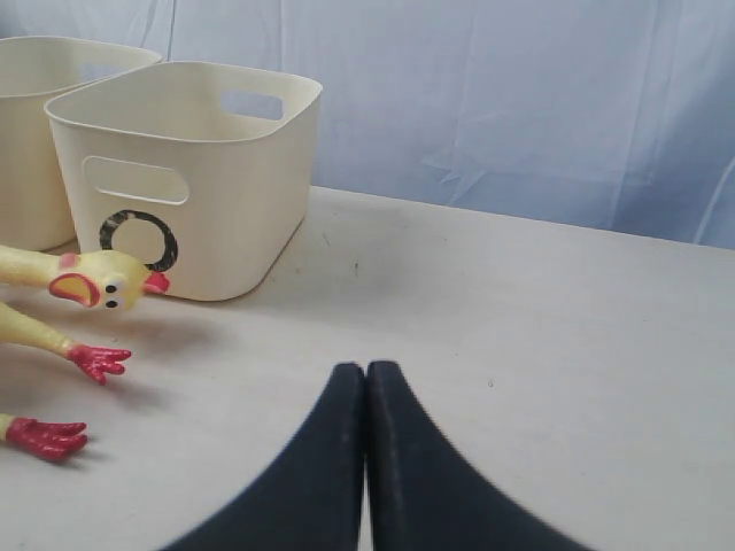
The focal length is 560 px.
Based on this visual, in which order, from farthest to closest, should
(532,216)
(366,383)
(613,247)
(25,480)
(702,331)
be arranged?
1. (532,216)
2. (613,247)
3. (702,331)
4. (25,480)
5. (366,383)

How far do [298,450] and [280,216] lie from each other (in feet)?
1.46

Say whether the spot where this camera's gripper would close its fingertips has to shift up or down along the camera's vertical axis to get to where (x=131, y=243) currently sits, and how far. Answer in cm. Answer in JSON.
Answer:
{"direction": "up", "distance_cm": 3.8}

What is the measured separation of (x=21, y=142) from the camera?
1.485 ft

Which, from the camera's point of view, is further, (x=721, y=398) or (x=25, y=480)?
(x=721, y=398)

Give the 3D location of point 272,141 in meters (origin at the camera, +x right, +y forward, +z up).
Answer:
(-0.071, 0.431, 0.084)

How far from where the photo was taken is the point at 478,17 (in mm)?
701

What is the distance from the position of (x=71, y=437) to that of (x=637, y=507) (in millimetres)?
329

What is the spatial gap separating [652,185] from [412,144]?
324 millimetres

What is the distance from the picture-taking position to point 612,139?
740 mm

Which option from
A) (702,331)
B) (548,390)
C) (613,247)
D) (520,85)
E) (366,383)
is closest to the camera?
(366,383)

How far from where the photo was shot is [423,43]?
0.73 meters

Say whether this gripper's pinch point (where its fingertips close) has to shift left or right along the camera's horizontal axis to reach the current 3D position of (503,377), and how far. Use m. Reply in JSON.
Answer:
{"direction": "right", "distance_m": 0.103}

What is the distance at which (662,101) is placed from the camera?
70.7 cm

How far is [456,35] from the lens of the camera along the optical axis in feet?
2.35

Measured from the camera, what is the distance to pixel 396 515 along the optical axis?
66 mm

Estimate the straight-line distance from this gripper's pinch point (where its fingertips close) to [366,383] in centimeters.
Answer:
1.7

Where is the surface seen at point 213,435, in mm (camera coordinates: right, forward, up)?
(-94, 350, -113)

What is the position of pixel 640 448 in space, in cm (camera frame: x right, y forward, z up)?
(17.8, 37.2, -12.8)

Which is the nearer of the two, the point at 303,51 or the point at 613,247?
the point at 613,247

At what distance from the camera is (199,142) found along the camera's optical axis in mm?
388

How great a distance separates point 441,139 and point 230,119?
0.30 m

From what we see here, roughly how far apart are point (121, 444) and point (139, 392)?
0.04 metres

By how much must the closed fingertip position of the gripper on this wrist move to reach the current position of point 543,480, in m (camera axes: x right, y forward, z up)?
(0.107, 0.222, -0.106)

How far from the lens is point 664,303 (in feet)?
1.75

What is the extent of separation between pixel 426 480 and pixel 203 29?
819 millimetres
